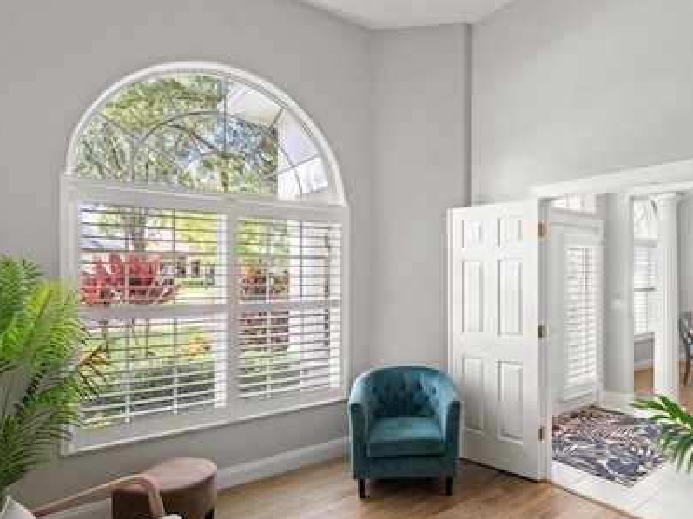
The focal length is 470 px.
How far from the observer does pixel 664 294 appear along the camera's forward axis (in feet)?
16.1

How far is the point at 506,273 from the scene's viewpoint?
3488 mm

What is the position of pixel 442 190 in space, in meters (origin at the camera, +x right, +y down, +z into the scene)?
(0.85, -0.61, 3.98)

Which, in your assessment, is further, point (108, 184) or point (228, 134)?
point (228, 134)

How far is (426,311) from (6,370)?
278 centimetres

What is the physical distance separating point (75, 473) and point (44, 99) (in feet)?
7.32

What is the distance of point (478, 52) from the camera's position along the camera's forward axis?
392 centimetres

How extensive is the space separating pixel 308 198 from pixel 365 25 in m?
1.67

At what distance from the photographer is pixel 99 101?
3234 mm

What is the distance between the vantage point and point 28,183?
3.00 meters

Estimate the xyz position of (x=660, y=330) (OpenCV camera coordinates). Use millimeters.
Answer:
(3557, 806, 4819)

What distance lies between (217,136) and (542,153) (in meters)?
2.48

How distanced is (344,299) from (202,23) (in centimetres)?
233

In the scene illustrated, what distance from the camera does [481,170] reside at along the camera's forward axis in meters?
3.86

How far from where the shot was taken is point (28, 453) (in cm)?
257

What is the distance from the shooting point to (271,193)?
12.7 feet

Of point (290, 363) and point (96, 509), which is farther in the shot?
point (290, 363)

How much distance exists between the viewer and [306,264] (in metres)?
3.95

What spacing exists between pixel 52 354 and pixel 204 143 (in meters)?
1.77

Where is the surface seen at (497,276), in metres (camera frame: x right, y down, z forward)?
(1.21, 0.14, 3.55)

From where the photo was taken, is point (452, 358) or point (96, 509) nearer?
point (96, 509)
